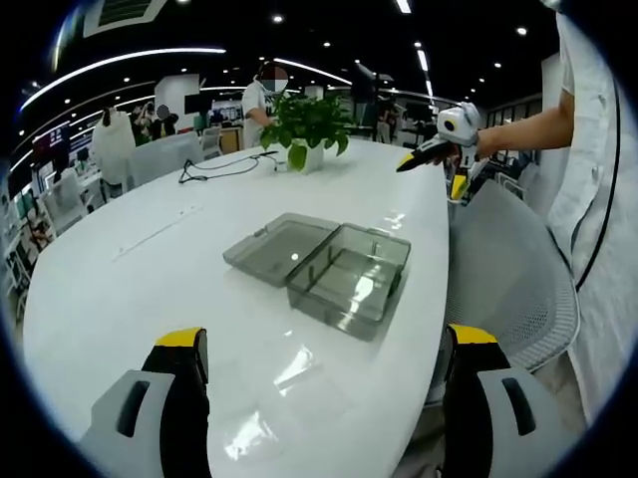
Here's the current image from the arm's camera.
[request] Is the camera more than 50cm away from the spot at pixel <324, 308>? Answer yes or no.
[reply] No
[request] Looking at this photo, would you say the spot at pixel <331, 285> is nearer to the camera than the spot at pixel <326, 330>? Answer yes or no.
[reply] No
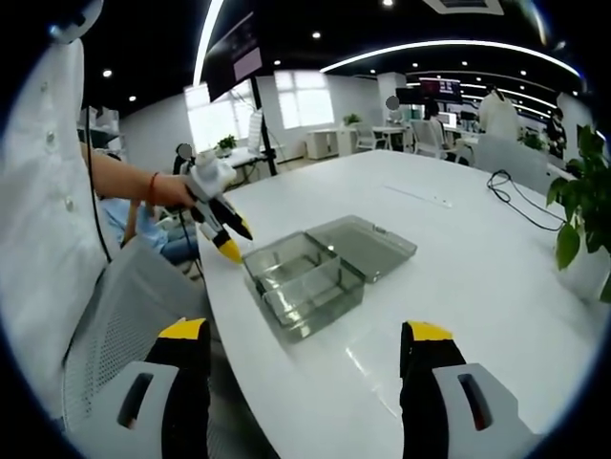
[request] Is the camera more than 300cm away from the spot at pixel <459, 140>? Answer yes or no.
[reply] No
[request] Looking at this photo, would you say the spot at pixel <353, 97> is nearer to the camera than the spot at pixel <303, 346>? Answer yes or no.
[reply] No
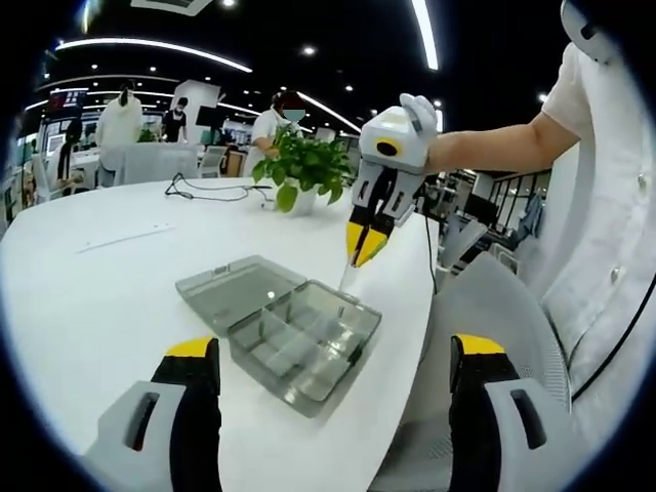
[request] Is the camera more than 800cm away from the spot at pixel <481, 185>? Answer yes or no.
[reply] No
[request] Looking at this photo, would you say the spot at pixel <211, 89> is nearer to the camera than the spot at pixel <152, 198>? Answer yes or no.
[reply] No
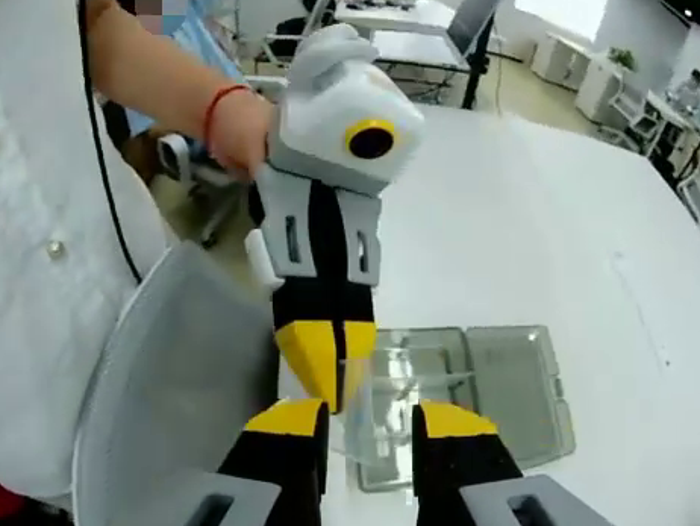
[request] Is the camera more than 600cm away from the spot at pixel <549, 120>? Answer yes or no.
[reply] No
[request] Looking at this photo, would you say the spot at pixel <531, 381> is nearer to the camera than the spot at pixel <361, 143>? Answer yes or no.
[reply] No
